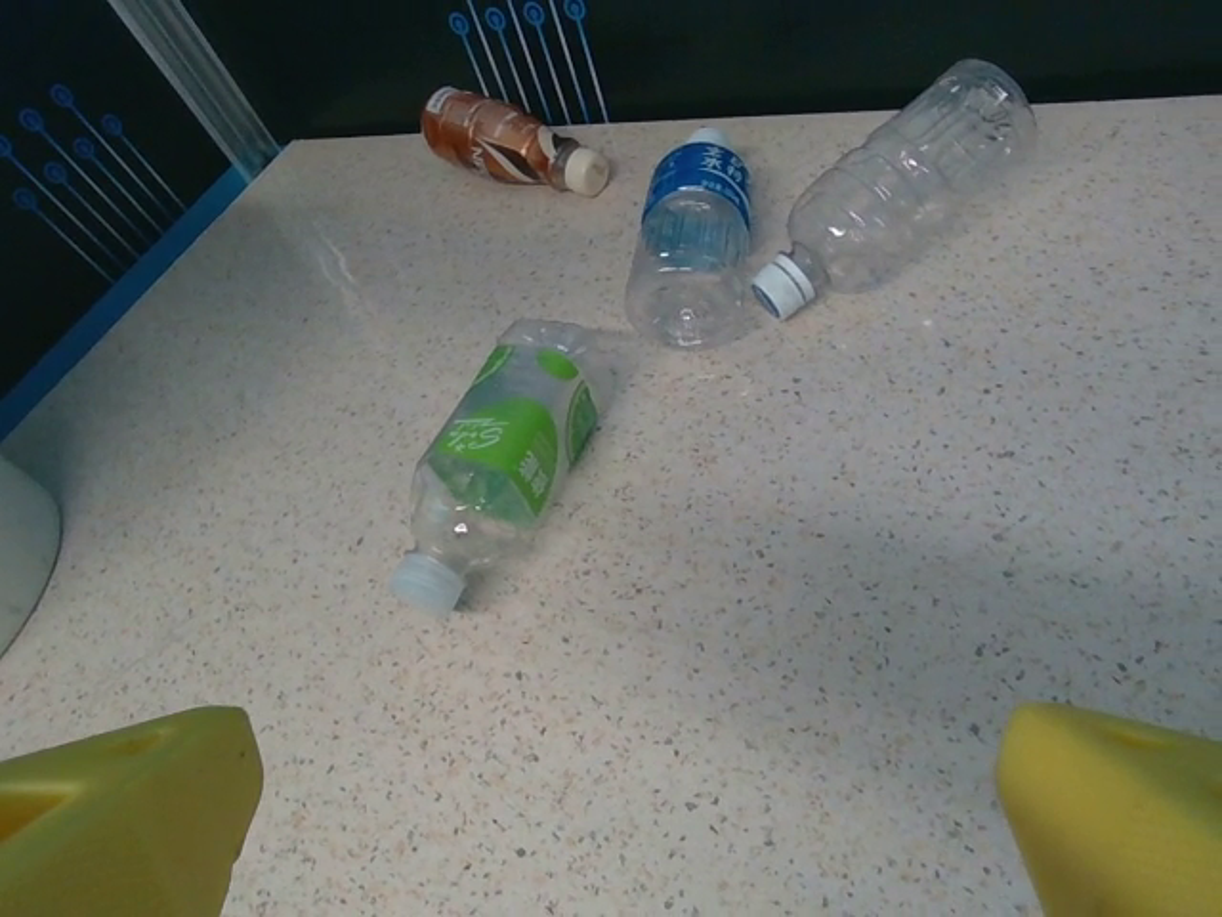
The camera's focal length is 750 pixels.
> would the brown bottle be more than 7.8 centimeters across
No.
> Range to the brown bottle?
The brown bottle sits about 56.0 centimeters away.
